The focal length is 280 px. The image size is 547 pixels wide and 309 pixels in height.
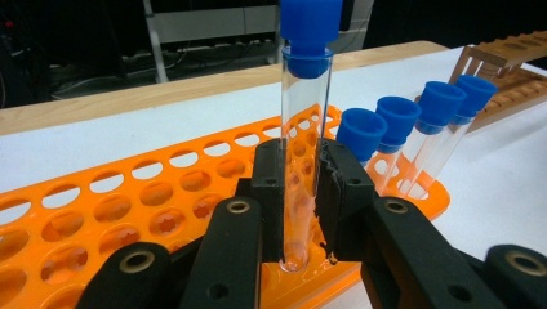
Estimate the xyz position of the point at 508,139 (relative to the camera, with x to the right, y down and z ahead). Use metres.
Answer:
(0.258, -0.016, 0.302)

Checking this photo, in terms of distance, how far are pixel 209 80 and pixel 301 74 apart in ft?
1.23

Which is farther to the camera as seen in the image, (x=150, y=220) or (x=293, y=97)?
(x=150, y=220)

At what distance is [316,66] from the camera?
6.4cm

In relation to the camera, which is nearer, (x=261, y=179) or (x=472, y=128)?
(x=261, y=179)

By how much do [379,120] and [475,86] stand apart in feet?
0.19

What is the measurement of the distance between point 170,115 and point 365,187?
10.66 inches

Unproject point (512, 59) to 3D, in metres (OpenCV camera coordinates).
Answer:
(0.217, -0.086, 0.250)

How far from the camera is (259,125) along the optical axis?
21.0cm

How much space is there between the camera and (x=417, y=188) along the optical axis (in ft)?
0.53

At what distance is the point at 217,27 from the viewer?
5.268 feet

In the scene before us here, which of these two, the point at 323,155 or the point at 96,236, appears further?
the point at 96,236

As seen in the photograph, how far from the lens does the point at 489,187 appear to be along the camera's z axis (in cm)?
24.3

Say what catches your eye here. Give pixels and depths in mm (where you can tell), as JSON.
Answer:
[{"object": "orange rack", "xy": [128, 213], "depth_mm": 145}, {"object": "clear test tube", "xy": [303, 140]}]

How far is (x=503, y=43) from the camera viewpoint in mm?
282

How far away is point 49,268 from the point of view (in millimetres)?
123

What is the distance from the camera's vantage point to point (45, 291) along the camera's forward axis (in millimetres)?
113

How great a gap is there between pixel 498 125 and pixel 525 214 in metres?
0.14
